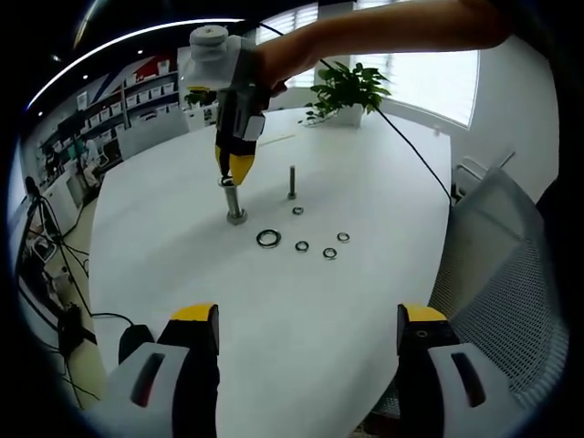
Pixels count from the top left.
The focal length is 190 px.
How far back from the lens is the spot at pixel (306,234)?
Somewhere near 0.271 meters.

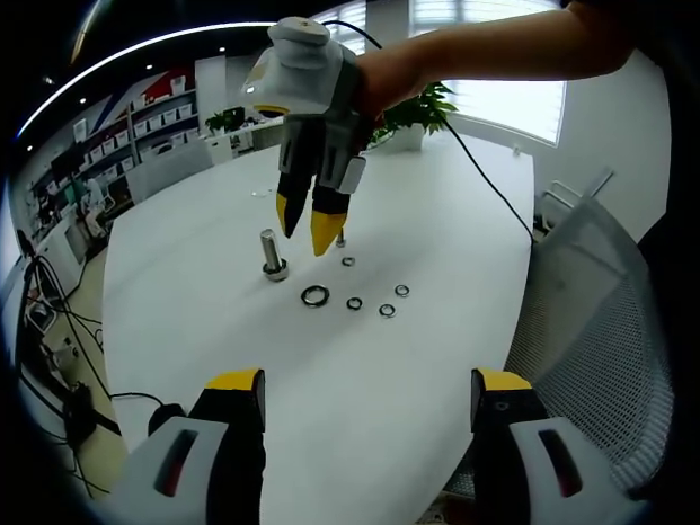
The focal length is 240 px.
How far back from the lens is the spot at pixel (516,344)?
Somewhere near 0.211 meters.

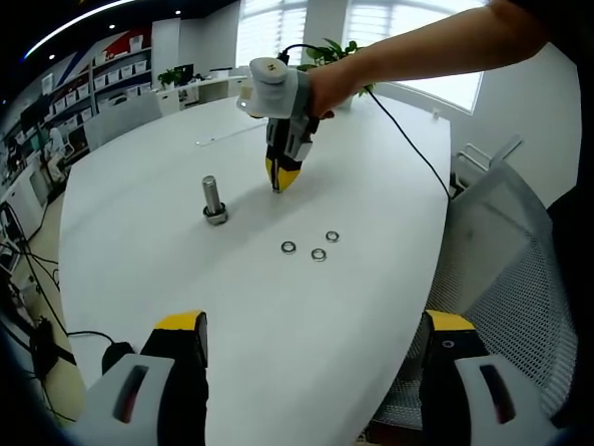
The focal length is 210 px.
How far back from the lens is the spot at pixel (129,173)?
Somewhere near 0.395 meters.

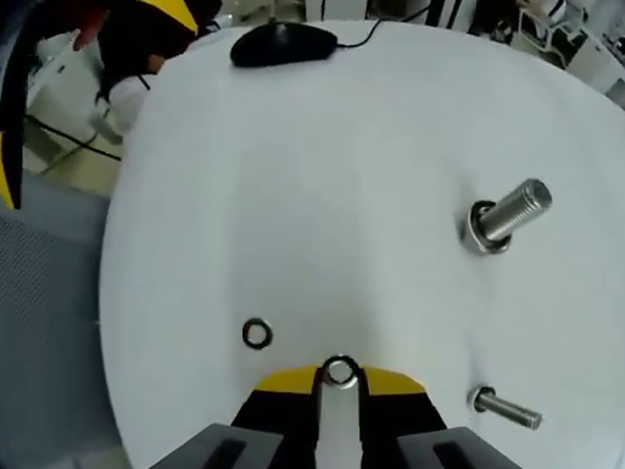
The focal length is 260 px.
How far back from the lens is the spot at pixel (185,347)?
Somewhere near 0.139 meters.

